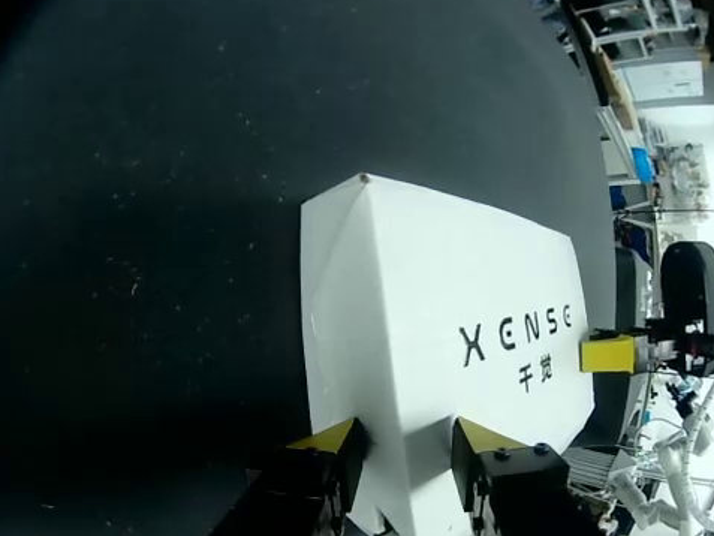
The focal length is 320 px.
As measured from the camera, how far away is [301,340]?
5.05 inches

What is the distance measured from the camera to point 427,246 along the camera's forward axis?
0.380 ft

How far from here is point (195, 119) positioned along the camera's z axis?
10.7 cm

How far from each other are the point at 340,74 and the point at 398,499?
196 mm

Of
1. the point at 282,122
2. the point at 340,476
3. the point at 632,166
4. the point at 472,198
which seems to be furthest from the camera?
the point at 632,166

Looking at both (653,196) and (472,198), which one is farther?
(653,196)

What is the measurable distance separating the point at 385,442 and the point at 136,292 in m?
0.103

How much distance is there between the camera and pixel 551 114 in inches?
12.49

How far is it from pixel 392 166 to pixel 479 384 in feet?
0.380

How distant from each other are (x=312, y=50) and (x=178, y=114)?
7.7cm

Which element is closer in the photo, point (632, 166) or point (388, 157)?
point (388, 157)

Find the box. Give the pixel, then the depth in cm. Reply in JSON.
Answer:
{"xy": [425, 315], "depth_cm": 10.6}

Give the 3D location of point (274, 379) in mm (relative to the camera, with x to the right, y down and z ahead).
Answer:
(-35, 44, 120)

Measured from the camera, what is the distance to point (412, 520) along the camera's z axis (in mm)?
85

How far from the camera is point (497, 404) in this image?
0.391ft

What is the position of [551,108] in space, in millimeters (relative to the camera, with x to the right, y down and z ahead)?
(243, -225, 322)

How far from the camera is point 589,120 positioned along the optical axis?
0.458 m

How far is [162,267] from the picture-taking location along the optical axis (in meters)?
0.099
